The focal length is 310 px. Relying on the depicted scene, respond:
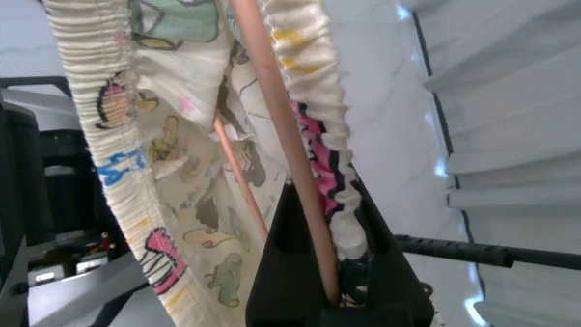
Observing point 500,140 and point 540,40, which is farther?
point 500,140

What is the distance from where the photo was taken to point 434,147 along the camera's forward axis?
142.6 cm

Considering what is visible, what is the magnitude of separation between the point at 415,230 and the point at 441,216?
0.527 feet

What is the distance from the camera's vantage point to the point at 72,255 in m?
0.723

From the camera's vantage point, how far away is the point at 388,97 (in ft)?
4.493

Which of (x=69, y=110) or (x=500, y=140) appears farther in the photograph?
(x=500, y=140)

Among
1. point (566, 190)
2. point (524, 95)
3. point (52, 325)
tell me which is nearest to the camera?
point (52, 325)

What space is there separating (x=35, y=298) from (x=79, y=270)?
3.51 inches

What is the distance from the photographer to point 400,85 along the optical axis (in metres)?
1.405

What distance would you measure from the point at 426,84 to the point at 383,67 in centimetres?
22.6

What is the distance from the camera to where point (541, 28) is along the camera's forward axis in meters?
1.048

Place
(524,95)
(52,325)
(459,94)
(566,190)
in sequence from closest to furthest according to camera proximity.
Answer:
(52,325)
(566,190)
(524,95)
(459,94)

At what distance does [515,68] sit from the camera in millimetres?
1160

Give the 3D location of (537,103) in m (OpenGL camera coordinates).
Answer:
(0.893, 0.216, -1.116)

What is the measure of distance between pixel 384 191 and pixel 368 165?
13.0 cm

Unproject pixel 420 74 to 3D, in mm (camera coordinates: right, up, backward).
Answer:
(605, 413, -1456)

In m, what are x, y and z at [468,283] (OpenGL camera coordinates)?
(0.799, -0.538, -1.382)

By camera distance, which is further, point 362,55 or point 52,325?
point 362,55

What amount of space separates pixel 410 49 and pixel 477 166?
0.609 meters

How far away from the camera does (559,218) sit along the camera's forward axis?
3.478 feet

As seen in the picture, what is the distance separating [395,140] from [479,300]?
0.812 m

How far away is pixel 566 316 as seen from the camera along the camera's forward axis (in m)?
1.077

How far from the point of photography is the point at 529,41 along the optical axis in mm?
1090
